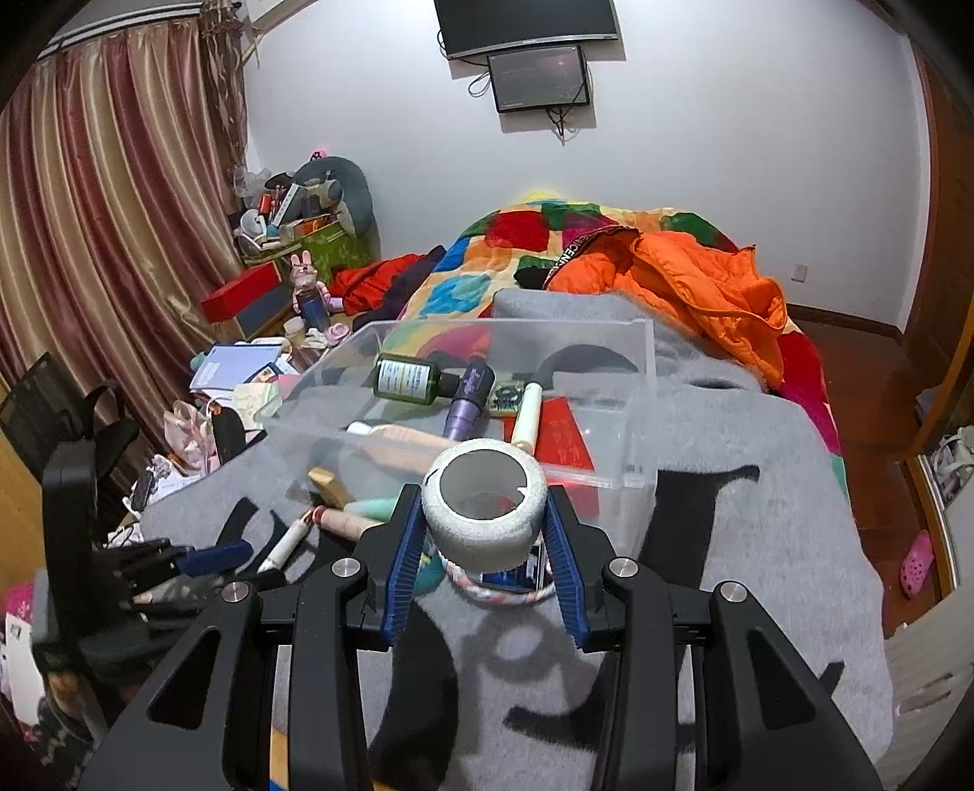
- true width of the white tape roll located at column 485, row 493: 3.6 centimetres
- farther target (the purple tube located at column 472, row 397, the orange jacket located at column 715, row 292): The orange jacket
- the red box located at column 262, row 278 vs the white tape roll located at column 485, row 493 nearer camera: The white tape roll
